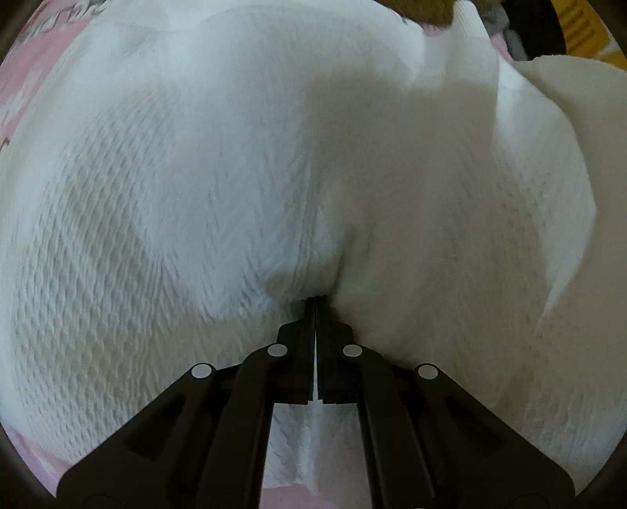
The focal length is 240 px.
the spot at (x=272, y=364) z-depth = 69 mm.
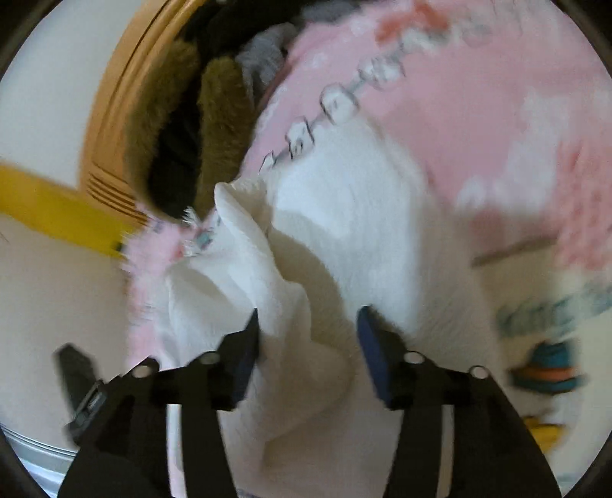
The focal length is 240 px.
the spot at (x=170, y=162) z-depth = 389 mm.
